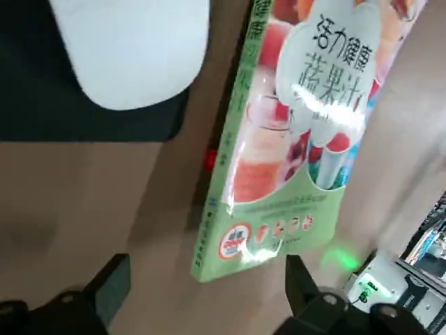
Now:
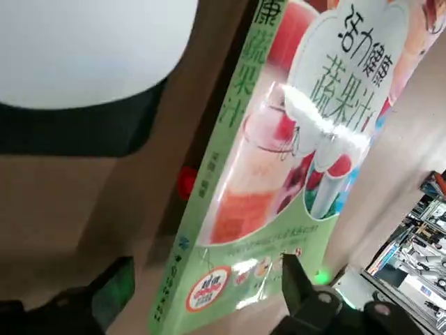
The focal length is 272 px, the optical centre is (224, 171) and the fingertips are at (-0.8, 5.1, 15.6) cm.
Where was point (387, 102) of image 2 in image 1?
[375, 83]
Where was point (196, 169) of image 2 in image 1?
[217, 148]
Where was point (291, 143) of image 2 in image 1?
[288, 123]
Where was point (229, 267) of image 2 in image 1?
[249, 225]
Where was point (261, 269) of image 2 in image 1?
[277, 231]
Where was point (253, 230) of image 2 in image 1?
[265, 194]
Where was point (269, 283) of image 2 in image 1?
[285, 244]
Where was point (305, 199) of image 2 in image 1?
[309, 170]
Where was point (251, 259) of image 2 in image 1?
[268, 220]
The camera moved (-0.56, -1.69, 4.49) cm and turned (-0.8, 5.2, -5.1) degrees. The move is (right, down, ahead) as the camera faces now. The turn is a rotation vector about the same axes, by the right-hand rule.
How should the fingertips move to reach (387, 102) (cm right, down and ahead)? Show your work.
Same point in image 1: (375, 83)
Lens distortion: small
Without the rotation = (375, 83) rotated by (0.8, -5.2, 5.1) degrees = (352, 95)
Parallax in x = 352 − 387 = -35 px
Pixels from centre = 352 − 224 = 128 px
Depth = (focal length × move right − pixels from centre × move ahead) / parallax = (272 × (-0.56) − 128 × 4.49) / (-35) = (-152.32 − 574.72) / (-35) = -727.04 / (-35) = 20.8 cm
Right of the camera ≈ 12.6 cm
Down from the camera ≈ -5.4 cm
From the fingertips = (right, down, depth) − fingertips = (12.6, -5.4, 20.8) − (-0.8, 5.1, 15.6) = (13.4, -10.5, 5.2) cm
If I closed now, would that point be between the fingertips? no
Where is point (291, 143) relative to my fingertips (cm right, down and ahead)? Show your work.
Same point in image 1: (288, 123)
Lens distortion: small
Without the rotation = (288, 123) rotated by (0.8, -5.2, 5.1) degrees = (267, 125)
Parallax in x = 267 − 291 = -24 px
Pixels from centre = 267 − 224 = 43 px
Depth = (focal length × move right − pixels from centre × move ahead) / parallax = (272 × (-0.56) − 43 × 4.49) / (-24) = (-152.32 − 193.07) / (-24) = -345.39 / (-24) = 14.4 cm
Right of the camera = (x − centre x) × depth / focal length = (291 − 224) × 14.4 / 272 = 3.5 cm
Down from the camera = (y − centre y) × depth / focal length = (143 − 171) × 14.4 / 272 = -1.5 cm
From the fingertips = (right, down, depth) − fingertips = (3.5, -1.5, 14.4) − (-0.8, 5.1, 15.6) = (4.3, -6.6, -1.2) cm
If I closed now, would that point be between the fingertips? no
